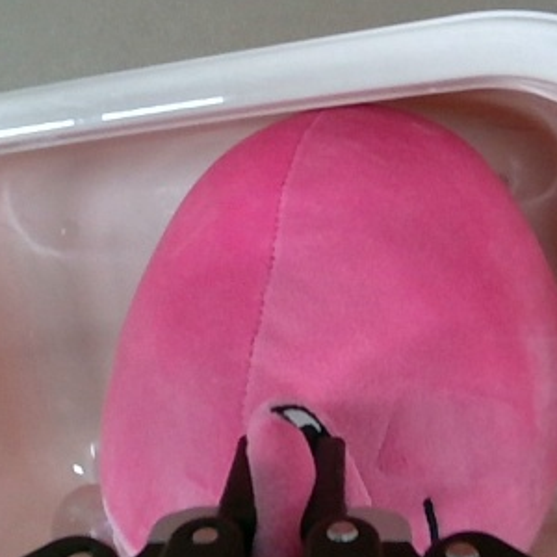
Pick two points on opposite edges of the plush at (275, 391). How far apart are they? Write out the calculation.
Real span ≈ 13.7 cm
Edge pixels: (101, 471), (549, 267)
Span in pixels = √((549 − 101)² + (471 − 267)²) = 492 px
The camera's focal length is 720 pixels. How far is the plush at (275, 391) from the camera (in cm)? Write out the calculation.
Distance = focal length × real span ÷ span in pixels = 720 × 13.7 ÷ 492 = 20.0 cm
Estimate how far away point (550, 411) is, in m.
0.196
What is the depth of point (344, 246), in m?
0.188
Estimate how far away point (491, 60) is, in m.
0.150
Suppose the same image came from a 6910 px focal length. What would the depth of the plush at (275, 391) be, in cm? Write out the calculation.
Distance = focal length × real span ÷ span in pixels = 6910 × 13.7 ÷ 492 = 192.4 cm
